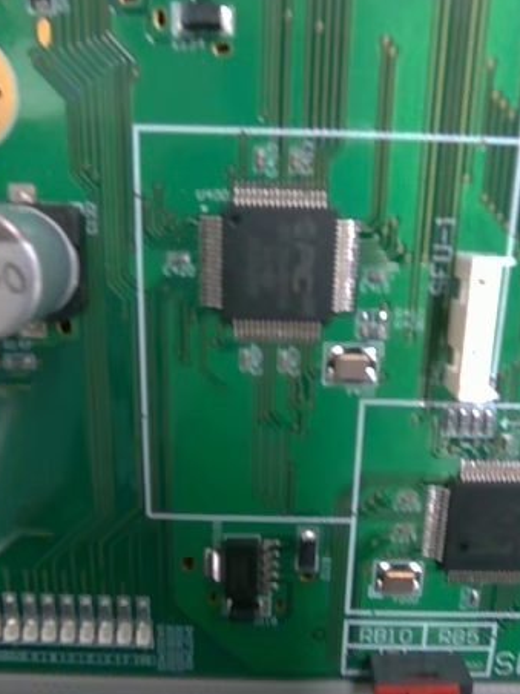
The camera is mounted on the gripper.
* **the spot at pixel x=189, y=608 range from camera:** 6.2 cm
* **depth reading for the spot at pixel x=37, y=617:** 6.3 cm
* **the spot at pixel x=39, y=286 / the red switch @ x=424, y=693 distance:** 5.2 cm
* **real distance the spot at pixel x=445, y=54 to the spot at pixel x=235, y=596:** 5.3 cm
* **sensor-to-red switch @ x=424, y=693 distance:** 5.7 cm
